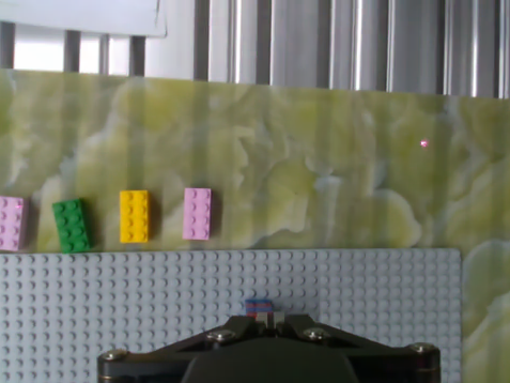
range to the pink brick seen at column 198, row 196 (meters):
0.30
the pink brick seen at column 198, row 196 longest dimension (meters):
0.03
